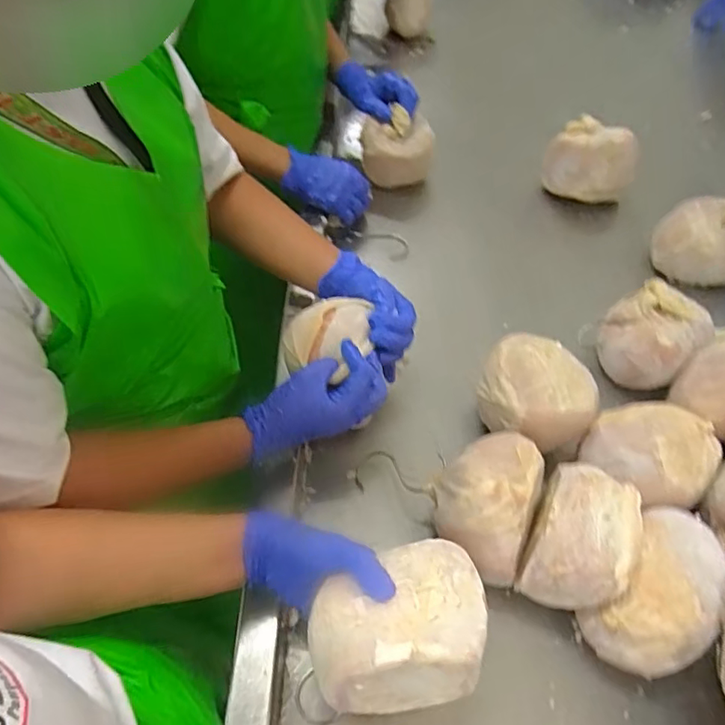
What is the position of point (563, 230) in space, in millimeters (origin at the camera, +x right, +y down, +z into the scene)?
(335, -216, 933)

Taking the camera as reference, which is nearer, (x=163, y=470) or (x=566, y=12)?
(x=163, y=470)

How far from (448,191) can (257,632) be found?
2.406ft

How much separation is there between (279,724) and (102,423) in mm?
307

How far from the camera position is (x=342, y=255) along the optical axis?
640 mm

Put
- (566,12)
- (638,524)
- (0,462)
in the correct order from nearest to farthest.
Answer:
(0,462), (638,524), (566,12)

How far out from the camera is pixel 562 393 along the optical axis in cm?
57.4

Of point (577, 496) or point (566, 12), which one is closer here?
point (577, 496)

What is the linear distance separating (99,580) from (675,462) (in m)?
0.518

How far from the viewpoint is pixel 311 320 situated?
0.562 m

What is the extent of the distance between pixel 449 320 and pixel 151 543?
581mm

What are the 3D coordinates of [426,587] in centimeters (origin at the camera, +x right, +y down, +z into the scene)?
(4.6, 16.3, 38.2)

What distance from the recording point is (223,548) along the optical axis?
1.325 feet

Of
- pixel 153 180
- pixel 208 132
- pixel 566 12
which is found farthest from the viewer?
pixel 566 12

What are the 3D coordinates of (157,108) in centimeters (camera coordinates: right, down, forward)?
(-17.1, -21.0, 47.6)

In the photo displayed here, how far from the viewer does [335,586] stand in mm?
404

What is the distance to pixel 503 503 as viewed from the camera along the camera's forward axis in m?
0.478

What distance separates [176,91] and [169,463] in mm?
323

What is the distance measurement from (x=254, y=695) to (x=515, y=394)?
377 millimetres

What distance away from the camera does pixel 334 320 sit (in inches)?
22.02

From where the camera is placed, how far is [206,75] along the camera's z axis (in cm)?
73.7

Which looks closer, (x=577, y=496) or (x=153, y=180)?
(x=153, y=180)

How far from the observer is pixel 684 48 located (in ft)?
4.410
